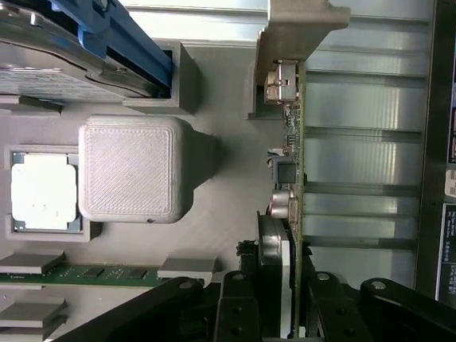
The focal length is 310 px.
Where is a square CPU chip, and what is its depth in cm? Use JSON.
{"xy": [44, 192], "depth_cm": 20.5}
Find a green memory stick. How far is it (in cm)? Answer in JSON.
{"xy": [80, 273], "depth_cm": 20.8}
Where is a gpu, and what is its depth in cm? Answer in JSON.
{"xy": [291, 165], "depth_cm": 13.0}
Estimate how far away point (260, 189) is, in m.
0.224
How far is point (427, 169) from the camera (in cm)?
21.1
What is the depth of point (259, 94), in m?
0.207
